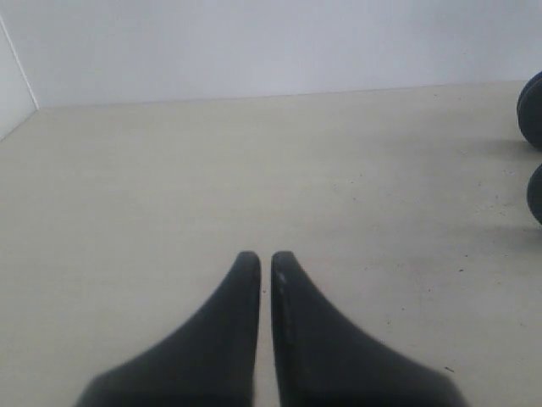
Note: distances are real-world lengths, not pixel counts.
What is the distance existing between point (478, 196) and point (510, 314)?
0.463ft

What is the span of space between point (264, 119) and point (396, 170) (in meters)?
0.218

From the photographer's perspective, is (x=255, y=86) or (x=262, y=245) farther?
(x=255, y=86)

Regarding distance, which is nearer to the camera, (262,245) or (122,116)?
(262,245)

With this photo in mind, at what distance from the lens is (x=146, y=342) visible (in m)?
0.309

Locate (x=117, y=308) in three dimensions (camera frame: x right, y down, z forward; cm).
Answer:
(-12.3, 10.0, 33.9)

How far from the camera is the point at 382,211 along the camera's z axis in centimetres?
40.4

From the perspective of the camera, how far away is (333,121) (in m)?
0.571

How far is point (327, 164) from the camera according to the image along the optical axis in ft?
1.583

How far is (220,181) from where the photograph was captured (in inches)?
18.78

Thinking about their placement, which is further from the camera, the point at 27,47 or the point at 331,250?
the point at 27,47

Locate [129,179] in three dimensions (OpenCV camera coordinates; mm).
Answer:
(-167, -6, 500)

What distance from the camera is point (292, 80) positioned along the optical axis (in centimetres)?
65.2

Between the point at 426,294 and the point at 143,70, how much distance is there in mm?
542

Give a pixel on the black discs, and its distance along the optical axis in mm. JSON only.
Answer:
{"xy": [533, 111], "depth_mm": 439}

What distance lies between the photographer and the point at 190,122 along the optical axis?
61.5 cm

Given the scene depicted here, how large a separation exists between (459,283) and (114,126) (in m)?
0.511

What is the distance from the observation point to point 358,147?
51.0 cm
